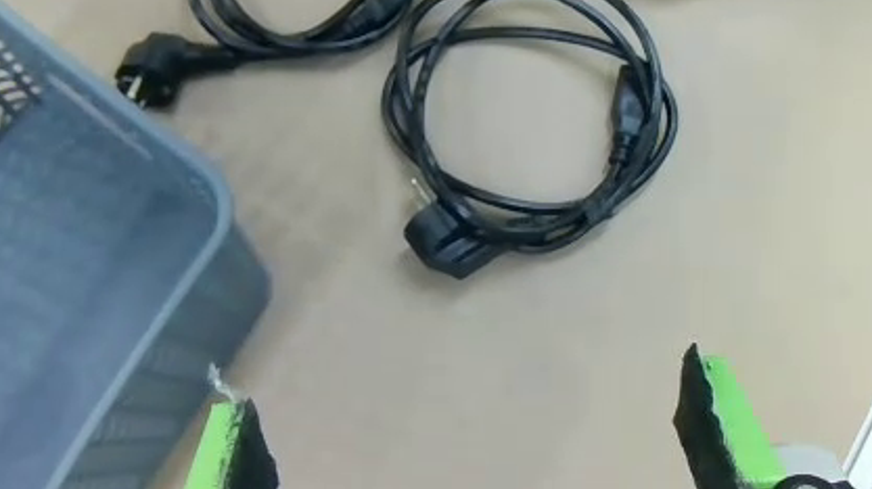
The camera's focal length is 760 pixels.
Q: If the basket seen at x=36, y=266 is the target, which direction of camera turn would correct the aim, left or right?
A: Left.
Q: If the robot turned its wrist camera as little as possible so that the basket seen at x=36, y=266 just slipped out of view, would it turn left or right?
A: Right.
